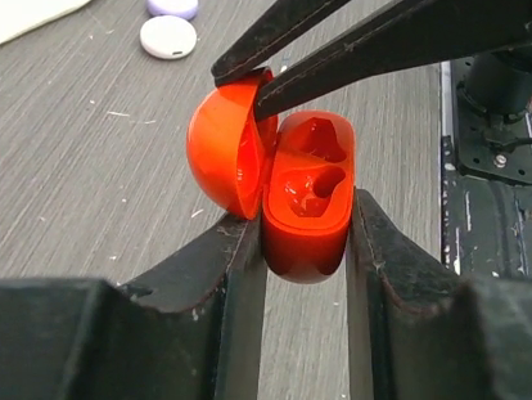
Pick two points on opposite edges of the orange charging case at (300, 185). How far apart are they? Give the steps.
Physical size: about 4.5 cm
Edge pixels: (217, 89), (346, 237)
Size in the image = sqrt((346 - 217)^2 + (237 - 89)^2) = 196 px
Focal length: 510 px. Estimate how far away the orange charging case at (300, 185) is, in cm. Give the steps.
Distance from the camera = focal length * physical size / size in the image = 510 * 4.5 / 196 = 11.7 cm
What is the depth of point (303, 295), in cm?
32.2
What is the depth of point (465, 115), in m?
0.462
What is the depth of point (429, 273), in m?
0.084
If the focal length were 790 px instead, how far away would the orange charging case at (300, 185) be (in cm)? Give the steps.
Distance from the camera = focal length * physical size / size in the image = 790 * 4.5 / 196 = 18.1 cm
